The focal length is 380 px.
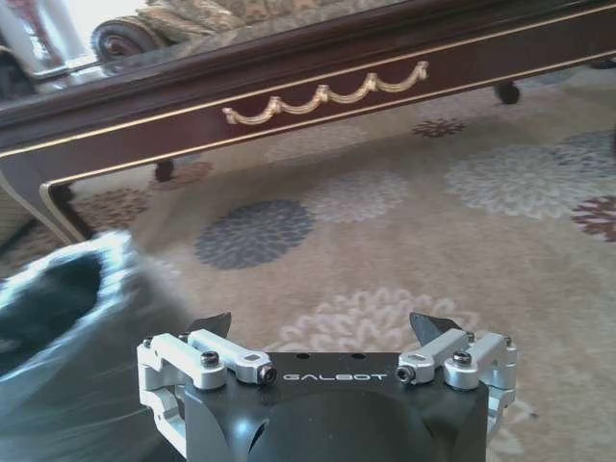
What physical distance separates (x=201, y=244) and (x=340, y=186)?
493mm

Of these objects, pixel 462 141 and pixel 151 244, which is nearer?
pixel 151 244

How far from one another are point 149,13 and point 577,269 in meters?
2.144

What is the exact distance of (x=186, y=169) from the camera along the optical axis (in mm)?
1779

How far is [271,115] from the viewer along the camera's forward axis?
872mm

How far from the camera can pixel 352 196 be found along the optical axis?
119.8 cm

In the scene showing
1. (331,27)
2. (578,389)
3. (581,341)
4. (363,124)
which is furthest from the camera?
(363,124)

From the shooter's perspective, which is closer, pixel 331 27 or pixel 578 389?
pixel 578 389

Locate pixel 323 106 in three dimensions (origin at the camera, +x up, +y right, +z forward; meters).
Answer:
(0.292, 0.047, 0.864)

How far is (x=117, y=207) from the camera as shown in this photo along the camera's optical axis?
5.180 feet

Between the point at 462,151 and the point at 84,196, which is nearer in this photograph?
the point at 462,151

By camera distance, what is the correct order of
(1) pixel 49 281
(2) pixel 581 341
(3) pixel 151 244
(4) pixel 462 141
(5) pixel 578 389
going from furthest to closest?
1. (4) pixel 462 141
2. (3) pixel 151 244
3. (2) pixel 581 341
4. (5) pixel 578 389
5. (1) pixel 49 281

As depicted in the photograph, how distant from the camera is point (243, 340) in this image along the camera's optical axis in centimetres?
79.1

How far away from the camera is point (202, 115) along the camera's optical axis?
86.6cm

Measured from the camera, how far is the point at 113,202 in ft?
5.361

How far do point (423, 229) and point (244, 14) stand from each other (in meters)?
2.002

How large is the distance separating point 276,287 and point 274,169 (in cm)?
73.5

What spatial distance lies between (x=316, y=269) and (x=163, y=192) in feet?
3.137

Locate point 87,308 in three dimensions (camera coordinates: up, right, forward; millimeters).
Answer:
(-95, -274, 474)

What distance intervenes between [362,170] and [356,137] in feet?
1.156

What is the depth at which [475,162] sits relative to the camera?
47.43 inches

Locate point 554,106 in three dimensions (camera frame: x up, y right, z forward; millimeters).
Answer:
(491, 970, 1438)

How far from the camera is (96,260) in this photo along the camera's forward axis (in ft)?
1.429
